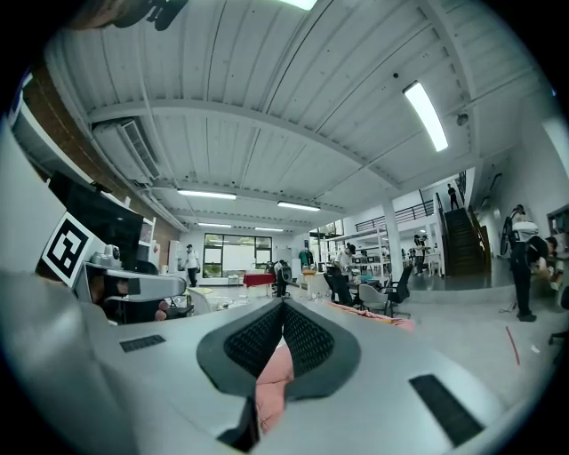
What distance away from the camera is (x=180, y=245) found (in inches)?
173.65

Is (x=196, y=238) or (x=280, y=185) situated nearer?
(x=280, y=185)

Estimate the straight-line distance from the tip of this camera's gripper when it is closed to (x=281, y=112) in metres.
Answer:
1.932

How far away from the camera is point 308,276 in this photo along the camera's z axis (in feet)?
12.429

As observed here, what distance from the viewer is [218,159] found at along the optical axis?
6.681ft

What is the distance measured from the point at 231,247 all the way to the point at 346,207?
4.808m

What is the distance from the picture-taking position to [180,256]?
15.173 ft

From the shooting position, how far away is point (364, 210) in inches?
144.19

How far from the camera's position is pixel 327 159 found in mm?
2137

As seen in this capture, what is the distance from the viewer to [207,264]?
528.4 cm

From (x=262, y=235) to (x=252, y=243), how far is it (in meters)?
0.555

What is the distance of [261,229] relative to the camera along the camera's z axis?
5.800 m

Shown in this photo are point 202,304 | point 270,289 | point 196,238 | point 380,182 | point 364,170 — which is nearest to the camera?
point 202,304

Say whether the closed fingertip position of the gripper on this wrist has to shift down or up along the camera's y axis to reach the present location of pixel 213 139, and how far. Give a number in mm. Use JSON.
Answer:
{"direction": "up", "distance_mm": 1421}

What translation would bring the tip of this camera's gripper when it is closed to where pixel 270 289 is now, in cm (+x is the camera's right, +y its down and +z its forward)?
(-49.0, 190.7, 428.4)

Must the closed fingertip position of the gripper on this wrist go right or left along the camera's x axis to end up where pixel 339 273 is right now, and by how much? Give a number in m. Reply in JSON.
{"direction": "right", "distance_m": 0.882}

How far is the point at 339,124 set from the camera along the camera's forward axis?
4.736ft

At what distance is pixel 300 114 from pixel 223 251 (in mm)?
5506

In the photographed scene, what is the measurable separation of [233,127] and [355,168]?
88.40 inches

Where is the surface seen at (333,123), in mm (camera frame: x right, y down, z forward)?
(642, -1444, 1427)

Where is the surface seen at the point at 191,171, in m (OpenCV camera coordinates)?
(-1.865, -1.204, 2.226)

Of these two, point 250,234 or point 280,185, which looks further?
point 250,234

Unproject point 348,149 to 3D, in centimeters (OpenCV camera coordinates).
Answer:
(104.3, -135.3, 187.3)

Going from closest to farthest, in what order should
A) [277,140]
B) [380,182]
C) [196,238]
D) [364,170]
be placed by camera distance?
[277,140], [364,170], [380,182], [196,238]

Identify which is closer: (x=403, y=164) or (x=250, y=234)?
(x=403, y=164)

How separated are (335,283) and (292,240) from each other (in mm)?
4152

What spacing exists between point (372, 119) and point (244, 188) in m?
2.794
